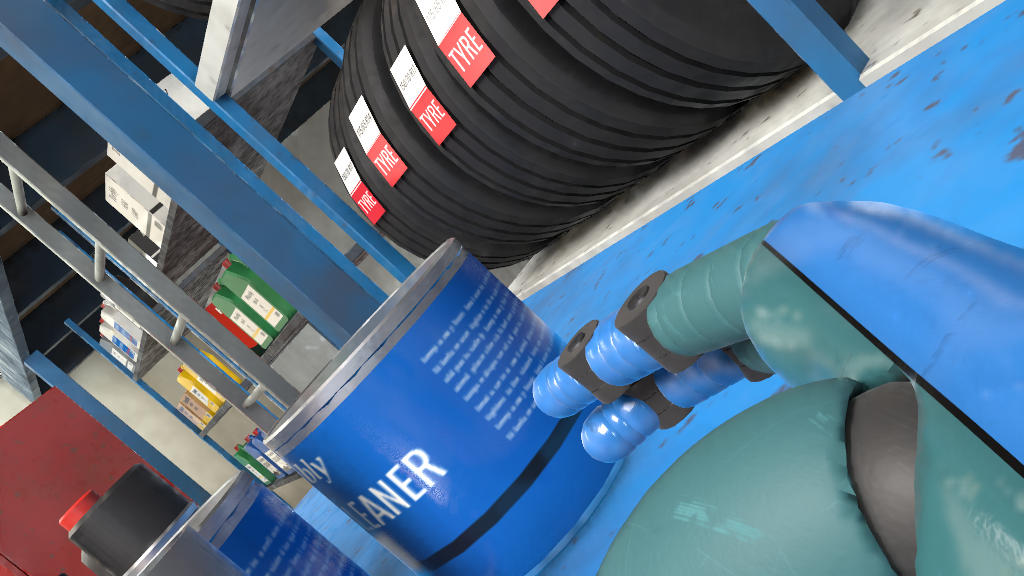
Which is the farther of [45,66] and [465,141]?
[45,66]

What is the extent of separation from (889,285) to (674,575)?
4.0 centimetres

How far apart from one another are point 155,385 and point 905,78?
7.14 metres

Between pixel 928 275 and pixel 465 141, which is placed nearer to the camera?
pixel 928 275

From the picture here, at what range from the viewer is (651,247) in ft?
2.53

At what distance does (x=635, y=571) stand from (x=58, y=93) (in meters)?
1.93

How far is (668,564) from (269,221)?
1.75 metres

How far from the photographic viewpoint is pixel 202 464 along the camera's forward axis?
686.2 centimetres

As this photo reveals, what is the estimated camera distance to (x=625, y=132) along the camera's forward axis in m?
1.18

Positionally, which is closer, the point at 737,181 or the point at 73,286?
the point at 737,181

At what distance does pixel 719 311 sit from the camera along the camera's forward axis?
148mm

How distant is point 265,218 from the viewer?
1750 millimetres

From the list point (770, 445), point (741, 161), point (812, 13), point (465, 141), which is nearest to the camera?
point (770, 445)

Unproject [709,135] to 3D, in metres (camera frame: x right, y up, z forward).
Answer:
(0.312, 0.241, 1.325)

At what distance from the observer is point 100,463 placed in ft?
7.64

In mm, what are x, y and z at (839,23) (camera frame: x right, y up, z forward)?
(433, 349, 1109)

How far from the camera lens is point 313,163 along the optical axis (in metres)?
6.42

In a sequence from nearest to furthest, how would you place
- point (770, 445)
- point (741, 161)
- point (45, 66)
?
point (770, 445), point (741, 161), point (45, 66)

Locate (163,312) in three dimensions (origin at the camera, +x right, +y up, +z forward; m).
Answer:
(-1.570, -0.110, 3.781)

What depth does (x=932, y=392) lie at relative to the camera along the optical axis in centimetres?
7.6

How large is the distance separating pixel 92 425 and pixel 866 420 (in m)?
2.63

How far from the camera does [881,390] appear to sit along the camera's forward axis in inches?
3.35

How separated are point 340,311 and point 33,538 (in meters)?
1.07
